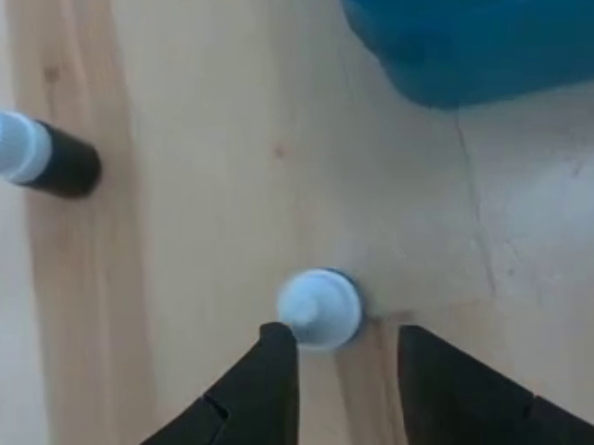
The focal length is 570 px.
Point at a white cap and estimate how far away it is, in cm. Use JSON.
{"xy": [317, 296], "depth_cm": 15.0}
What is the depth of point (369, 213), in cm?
15.6
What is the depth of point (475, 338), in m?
0.147
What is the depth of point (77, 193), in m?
0.171
